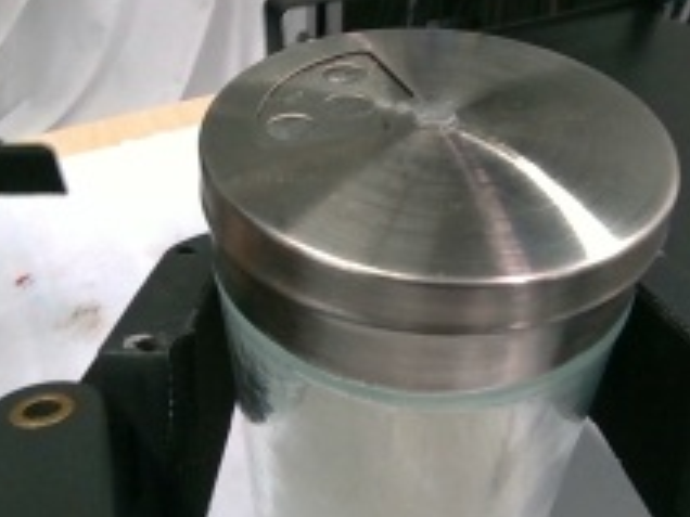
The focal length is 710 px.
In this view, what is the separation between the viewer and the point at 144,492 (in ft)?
0.24

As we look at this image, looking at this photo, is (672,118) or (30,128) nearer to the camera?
(672,118)

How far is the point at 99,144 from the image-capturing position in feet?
1.85

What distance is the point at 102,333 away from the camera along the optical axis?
37.8cm

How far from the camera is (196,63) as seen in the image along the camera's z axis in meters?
1.74

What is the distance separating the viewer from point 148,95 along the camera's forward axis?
1.75 metres

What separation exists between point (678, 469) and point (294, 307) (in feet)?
0.15

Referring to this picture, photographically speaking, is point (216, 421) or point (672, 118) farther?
point (672, 118)

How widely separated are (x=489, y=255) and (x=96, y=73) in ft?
6.00

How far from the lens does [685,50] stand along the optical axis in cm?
31.6

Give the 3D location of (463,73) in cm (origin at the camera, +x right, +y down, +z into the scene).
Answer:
(1.1, -1.8, 6.7)

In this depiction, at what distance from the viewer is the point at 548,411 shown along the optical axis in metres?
0.06

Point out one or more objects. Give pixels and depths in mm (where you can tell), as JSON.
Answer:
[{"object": "glass shaker", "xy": [434, 343]}, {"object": "steel lid", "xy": [441, 173], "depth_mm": 56}]

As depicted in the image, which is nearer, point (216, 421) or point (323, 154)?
point (323, 154)

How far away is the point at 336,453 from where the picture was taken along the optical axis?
6.4 cm

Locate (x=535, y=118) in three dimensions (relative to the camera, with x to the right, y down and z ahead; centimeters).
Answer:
(1.7, -1.2, 6.2)

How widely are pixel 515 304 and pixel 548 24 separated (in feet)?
1.06

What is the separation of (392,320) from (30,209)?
0.47 metres
